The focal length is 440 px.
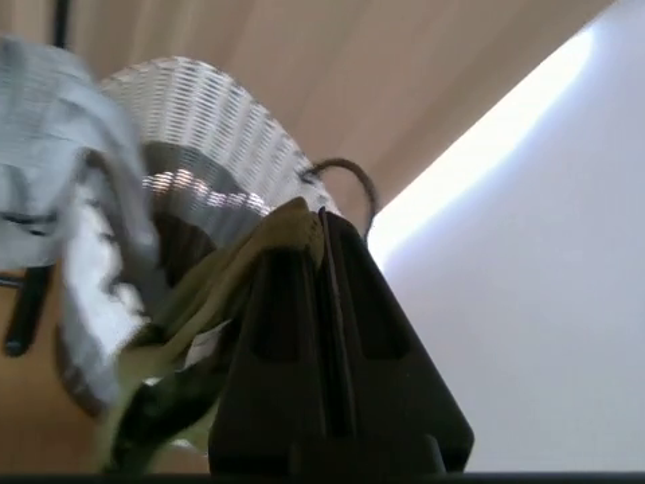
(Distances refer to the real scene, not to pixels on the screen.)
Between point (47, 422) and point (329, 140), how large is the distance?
724 millimetres

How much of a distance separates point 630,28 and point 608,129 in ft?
0.48

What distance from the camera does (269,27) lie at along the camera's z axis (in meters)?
0.78

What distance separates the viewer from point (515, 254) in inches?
31.04

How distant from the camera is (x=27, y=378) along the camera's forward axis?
639 millimetres

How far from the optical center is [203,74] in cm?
63.3

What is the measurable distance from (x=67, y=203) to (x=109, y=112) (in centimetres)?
9.3

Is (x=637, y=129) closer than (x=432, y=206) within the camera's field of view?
Yes

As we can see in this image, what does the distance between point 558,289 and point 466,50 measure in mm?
428

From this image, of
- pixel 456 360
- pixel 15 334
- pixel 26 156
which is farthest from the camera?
pixel 456 360

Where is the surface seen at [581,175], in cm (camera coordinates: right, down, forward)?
(39.7, -10.3, 71.8)

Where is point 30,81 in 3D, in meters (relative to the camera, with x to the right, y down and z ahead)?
(-0.241, -0.133, 0.337)

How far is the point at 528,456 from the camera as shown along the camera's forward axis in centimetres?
72.4

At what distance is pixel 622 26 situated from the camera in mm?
695

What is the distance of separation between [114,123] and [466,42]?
0.63 meters

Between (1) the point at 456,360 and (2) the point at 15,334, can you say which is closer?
(2) the point at 15,334

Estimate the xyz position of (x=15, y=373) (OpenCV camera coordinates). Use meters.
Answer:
(-0.478, 0.204, 0.633)

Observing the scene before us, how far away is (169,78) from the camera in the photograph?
612 mm

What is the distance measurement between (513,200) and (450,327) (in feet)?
0.86

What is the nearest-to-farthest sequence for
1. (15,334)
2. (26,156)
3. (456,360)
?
1. (26,156)
2. (15,334)
3. (456,360)

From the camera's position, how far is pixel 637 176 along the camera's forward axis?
660 mm

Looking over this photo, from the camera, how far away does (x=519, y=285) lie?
30.57 inches

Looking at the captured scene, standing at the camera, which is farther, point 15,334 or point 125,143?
point 15,334
